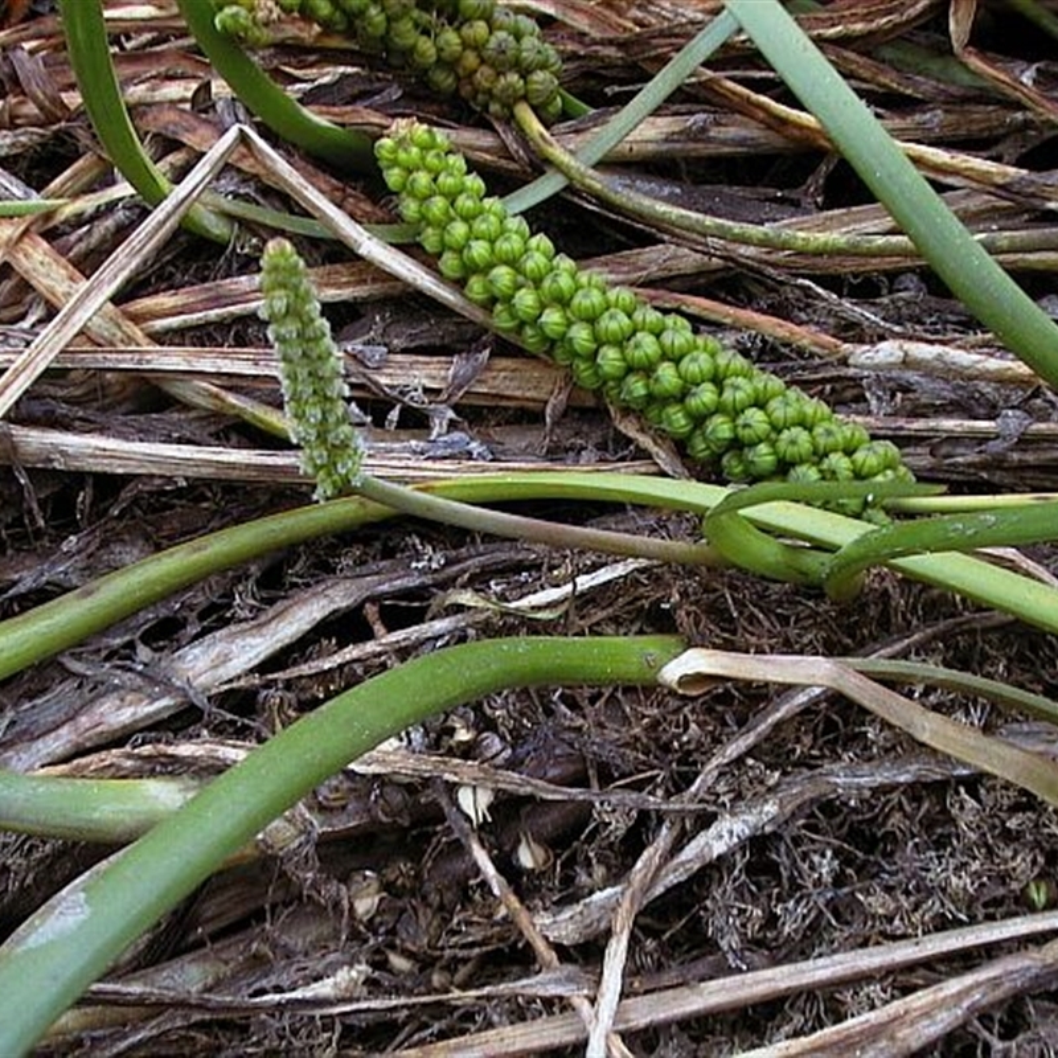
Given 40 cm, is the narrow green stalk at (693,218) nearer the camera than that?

Yes.

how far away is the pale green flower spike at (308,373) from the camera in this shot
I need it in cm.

16.9 cm.

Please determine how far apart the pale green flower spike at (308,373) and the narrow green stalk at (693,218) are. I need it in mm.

60 mm.

